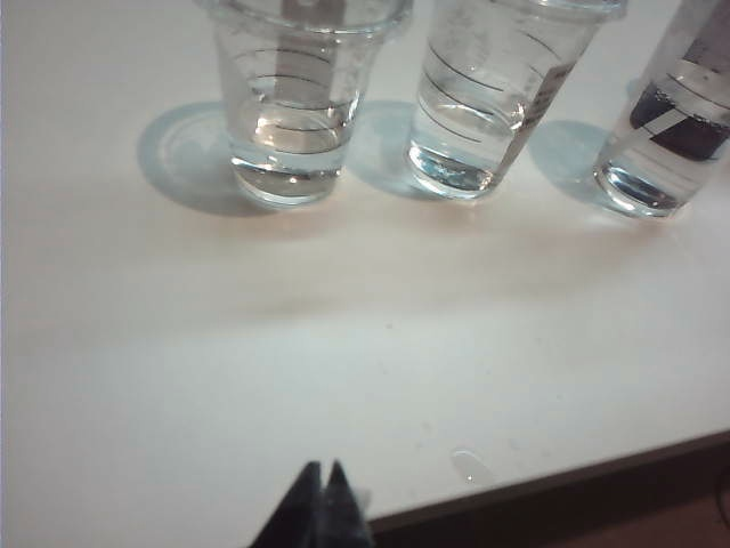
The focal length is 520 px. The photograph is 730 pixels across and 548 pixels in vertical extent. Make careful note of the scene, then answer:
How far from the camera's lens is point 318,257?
265mm

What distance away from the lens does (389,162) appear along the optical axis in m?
0.328

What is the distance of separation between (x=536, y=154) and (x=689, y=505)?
235mm

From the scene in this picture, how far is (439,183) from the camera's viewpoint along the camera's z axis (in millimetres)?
313

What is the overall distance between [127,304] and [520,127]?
0.215 metres

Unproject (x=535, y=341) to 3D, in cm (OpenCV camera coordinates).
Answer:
(8.0, 3.3, 25.9)

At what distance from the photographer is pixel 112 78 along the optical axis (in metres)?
0.324

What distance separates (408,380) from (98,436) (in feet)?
0.403

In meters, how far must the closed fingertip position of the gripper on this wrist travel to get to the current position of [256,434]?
0.114

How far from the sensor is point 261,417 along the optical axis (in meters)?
0.206

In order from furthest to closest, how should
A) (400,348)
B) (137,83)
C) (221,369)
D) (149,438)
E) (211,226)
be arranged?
1. (137,83)
2. (211,226)
3. (400,348)
4. (221,369)
5. (149,438)

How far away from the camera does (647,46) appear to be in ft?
1.791

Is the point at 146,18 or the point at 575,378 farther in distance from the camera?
the point at 146,18

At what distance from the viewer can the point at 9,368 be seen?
198 millimetres

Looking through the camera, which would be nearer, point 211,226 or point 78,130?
point 211,226

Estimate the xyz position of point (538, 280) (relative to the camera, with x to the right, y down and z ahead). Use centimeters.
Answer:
(9.1, 0.3, 28.8)

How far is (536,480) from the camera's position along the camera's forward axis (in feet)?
0.701

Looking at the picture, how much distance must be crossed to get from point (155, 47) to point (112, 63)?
0.035 metres

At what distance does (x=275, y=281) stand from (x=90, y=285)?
79 millimetres

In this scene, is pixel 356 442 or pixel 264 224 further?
pixel 264 224

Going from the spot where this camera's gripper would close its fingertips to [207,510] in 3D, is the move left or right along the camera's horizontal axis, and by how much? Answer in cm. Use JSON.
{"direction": "left", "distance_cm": 4.9}

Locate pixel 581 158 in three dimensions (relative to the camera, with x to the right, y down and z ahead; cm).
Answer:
(15.0, -8.5, 37.8)

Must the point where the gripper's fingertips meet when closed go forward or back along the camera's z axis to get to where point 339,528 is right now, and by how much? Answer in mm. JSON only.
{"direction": "back", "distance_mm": 17}

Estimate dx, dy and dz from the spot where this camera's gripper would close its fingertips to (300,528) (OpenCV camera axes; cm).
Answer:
(-0.2, 0.0, -1.7)

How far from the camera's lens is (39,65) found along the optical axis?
0.317m

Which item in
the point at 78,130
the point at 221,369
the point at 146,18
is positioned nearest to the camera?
the point at 221,369

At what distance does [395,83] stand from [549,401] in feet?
0.857
